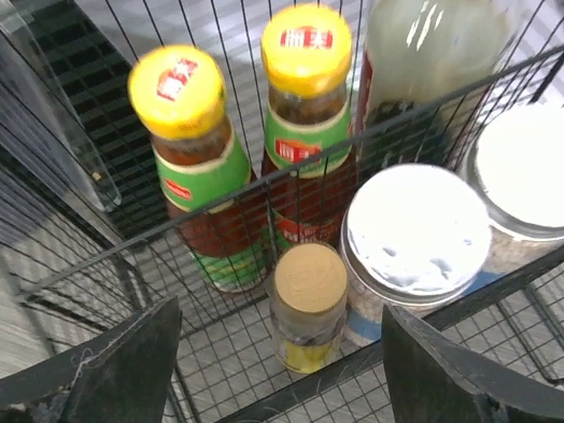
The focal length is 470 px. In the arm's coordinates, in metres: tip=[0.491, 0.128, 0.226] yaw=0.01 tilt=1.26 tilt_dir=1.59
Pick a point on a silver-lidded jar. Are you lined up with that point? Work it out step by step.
Silver-lidded jar: at (540, 164)
Where the gripper would land if lowered straight down: (289, 356)
Gap right in the picture ≈ 0.105 m
Gap up in the picture ≈ 0.066 m
Picture right, in the arm's axes = (cos(yaw), sin(yaw)) = (cos(0.01), sin(0.01)) = (1.000, 0.010)
Picture up, in the arm's axes = (-sin(yaw), cos(yaw)) = (-0.010, 1.000)
Move = gap right × picture right + gap up × picture up = 0.105 × (1.000, 0.010) + 0.066 × (-0.010, 1.000) = (0.104, 0.067) m
Target = tip + move = (0.491, 0.128) + (0.104, 0.067) = (0.595, 0.195) m
Distance to move = √(0.104² + 0.067²) = 0.124 m
Lined up (within 0.02 m)? 0.124 ≥ 0.02, so no
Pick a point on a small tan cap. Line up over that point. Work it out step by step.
Small tan cap: at (312, 277)
Where the gripper would land if lowered straight down: (289, 356)
Gap right in the picture ≈ 0.011 m
Gap up in the picture ≈ 0.020 m
Picture right, in the arm's axes = (cos(yaw), sin(yaw)) = (cos(0.01), sin(0.01)) = (1.000, 0.010)
Picture up, in the arm's axes = (-sin(yaw), cos(yaw)) = (-0.010, 1.000)
Move = gap right × picture right + gap up × picture up = 0.011 × (1.000, 0.010) + 0.020 × (-0.010, 1.000) = (0.011, 0.020) m
Target = tip + move = (0.491, 0.128) + (0.011, 0.020) = (0.502, 0.148) m
Distance to move = √(0.011² + 0.020²) = 0.023 m
Lined up before moving (within 0.02 m)? 0.023 ≥ 0.02, so no
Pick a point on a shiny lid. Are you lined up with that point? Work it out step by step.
Shiny lid: at (417, 217)
Where the gripper would land if lowered straight down: (289, 356)
Gap right in the picture ≈ 0.053 m
Gap up in the picture ≈ 0.044 m
Picture right, in the arm's axes = (cos(yaw), sin(yaw)) = (cos(0.01), sin(0.01)) = (1.000, 0.010)
Picture up, in the arm's axes = (-sin(yaw), cos(yaw)) = (-0.010, 1.000)
Move = gap right × picture right + gap up × picture up = 0.053 × (1.000, 0.010) + 0.044 × (-0.010, 1.000) = (0.053, 0.045) m
Target = tip + move = (0.491, 0.128) + (0.053, 0.045) = (0.544, 0.173) m
Distance to move = √(0.053² + 0.045²) = 0.070 m
Lined up (within 0.02 m)? 0.070 ≥ 0.02, so no
